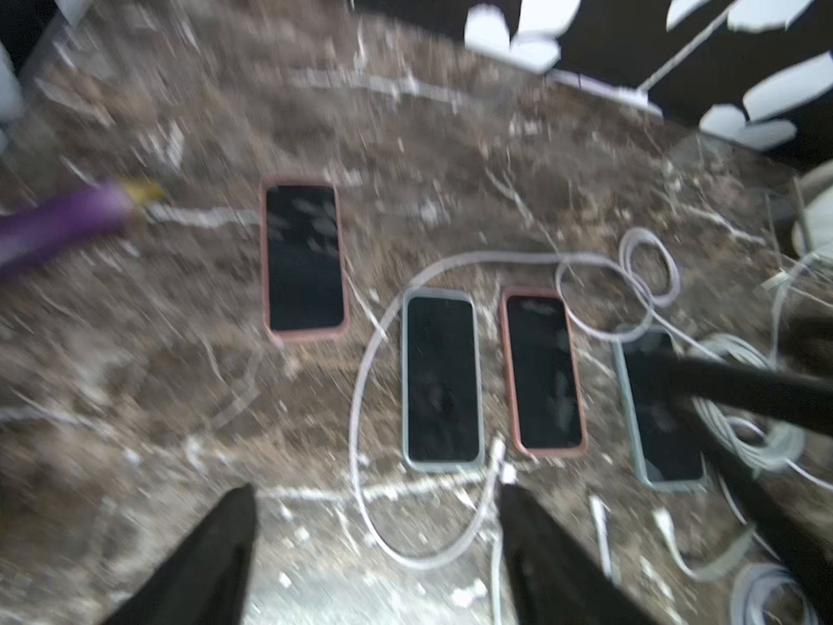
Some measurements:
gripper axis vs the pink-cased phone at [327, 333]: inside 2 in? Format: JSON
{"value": false}

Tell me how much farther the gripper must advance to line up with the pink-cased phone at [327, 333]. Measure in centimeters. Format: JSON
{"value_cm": 21}

